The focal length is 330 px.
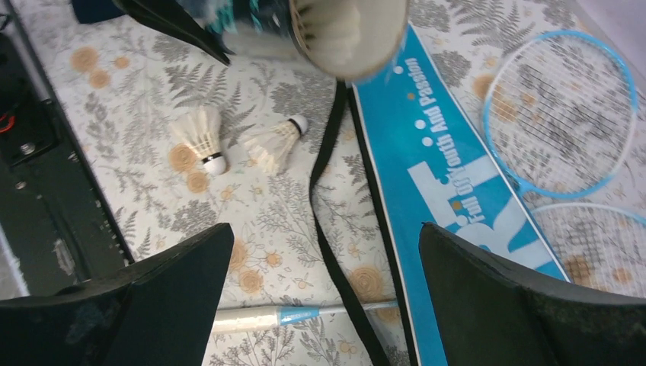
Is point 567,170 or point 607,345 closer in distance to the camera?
point 607,345

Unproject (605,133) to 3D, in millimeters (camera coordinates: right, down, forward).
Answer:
(376, -72, 439)

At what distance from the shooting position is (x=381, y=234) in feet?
1.373

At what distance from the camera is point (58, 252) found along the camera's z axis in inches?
16.38

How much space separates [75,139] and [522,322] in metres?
0.558

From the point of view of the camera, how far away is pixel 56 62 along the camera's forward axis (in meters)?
0.470

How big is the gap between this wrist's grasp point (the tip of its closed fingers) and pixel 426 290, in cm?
26.6

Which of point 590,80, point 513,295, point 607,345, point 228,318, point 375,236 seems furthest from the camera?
point 590,80

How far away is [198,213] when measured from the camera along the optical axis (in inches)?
16.80

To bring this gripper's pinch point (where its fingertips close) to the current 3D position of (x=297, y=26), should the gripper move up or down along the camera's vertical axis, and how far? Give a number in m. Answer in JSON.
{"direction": "up", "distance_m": 0.092}

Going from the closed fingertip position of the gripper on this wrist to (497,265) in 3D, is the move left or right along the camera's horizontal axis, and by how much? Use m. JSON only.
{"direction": "right", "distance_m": 0.049}

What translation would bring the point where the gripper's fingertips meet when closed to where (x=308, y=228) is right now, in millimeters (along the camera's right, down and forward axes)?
(-21, 35, 272)

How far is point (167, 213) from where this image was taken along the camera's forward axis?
427 mm

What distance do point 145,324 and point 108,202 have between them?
16.79 inches

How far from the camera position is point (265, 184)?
1.421ft

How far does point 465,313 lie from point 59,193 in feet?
1.700

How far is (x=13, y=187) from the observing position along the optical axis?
432mm

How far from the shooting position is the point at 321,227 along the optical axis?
16.60 inches

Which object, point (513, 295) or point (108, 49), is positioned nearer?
point (513, 295)

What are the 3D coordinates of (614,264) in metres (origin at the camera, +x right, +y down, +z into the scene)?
(0.360, 0.097, 0.407)

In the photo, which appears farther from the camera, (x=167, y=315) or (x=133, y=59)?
(x=133, y=59)

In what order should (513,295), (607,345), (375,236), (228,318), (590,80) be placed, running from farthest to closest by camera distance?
(590,80) → (375,236) → (228,318) → (513,295) → (607,345)

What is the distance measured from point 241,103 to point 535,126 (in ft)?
1.319

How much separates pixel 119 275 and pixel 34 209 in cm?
47.4

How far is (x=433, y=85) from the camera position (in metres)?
0.421

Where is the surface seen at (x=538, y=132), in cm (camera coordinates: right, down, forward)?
(28.6, -7.3, 44.0)
